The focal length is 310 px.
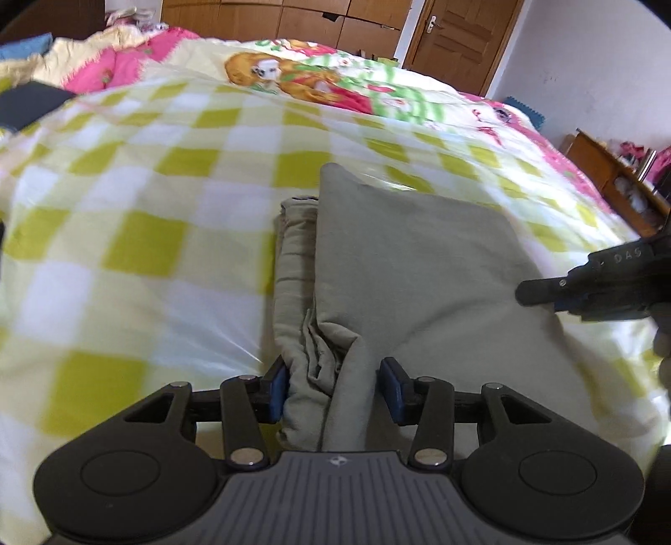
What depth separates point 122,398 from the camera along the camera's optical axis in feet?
0.39

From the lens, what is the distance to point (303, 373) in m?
0.14

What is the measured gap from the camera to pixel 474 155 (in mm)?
482

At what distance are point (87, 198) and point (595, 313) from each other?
0.43 m

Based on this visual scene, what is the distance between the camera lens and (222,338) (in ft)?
0.51

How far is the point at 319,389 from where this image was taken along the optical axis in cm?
13.6

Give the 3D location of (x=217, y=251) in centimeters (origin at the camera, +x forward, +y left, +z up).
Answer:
(19.2, 7.8, 2.5)

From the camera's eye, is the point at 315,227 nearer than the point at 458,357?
No

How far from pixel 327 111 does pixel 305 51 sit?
22.10 inches

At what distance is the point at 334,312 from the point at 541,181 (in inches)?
22.04

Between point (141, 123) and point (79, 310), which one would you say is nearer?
point (79, 310)

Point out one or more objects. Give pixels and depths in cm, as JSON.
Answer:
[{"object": "checked green-and-white bedspread", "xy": [139, 234], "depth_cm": 18.2}, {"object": "grey pants", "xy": [402, 260], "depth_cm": 18.3}]

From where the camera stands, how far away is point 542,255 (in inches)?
12.19

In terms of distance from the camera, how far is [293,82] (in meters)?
0.52

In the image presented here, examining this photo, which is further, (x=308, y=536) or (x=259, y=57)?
(x=259, y=57)

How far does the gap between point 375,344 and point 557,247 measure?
35.0 centimetres

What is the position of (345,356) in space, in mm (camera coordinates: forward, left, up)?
(143, -4, -31)

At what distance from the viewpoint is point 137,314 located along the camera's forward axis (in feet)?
0.49
